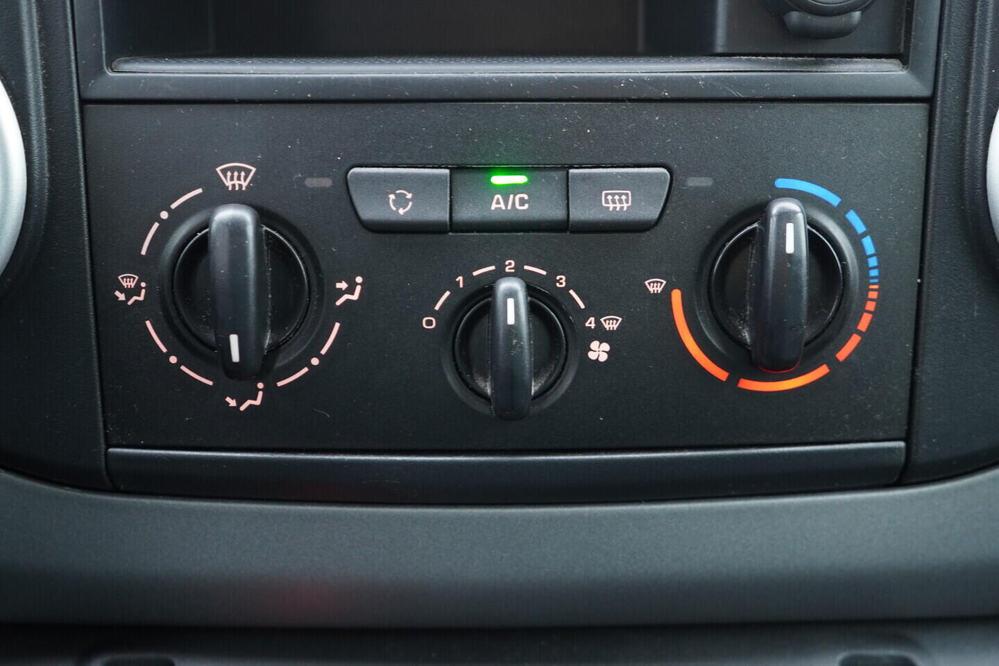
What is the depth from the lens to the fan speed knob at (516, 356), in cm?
24.5
